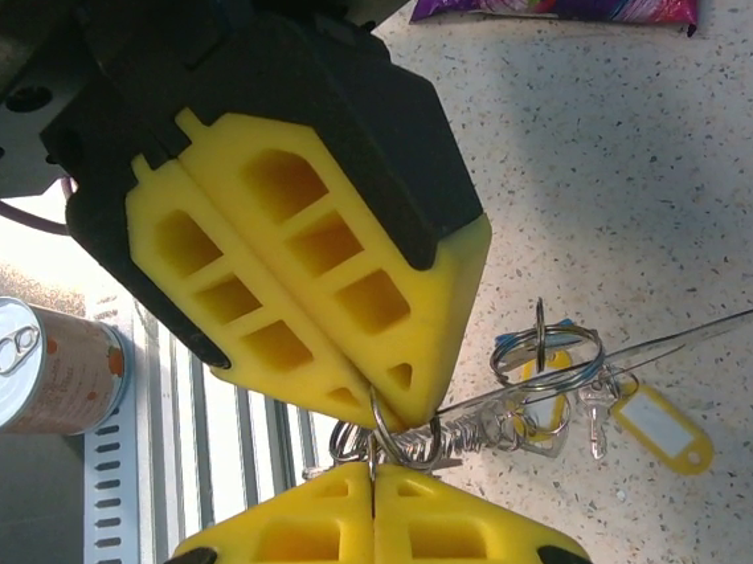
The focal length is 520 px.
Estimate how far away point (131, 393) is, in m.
0.326
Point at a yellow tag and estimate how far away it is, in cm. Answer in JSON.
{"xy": [646, 412], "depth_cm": 24.3}
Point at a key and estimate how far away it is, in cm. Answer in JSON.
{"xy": [598, 395], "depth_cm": 25.1}
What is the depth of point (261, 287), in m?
0.084
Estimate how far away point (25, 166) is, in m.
0.094
